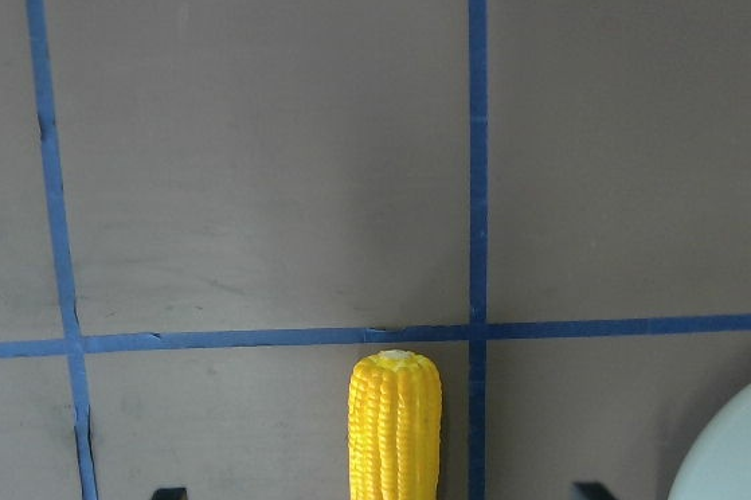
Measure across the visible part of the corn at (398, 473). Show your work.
True size: about 4.8 cm
Edge pixels: (349, 473), (437, 473)
Apparent size = 437 - 349 = 88 px
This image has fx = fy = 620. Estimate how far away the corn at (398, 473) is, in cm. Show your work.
Depth = focal length * true size / apparent size = 620 * 4.8 / 88 = 33.8 cm
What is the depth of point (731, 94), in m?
0.334
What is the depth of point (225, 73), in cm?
34.1
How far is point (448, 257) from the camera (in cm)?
35.5
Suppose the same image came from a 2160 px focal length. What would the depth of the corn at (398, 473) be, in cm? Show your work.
Depth = focal length * true size / apparent size = 2160 * 4.8 / 88 = 117.8 cm
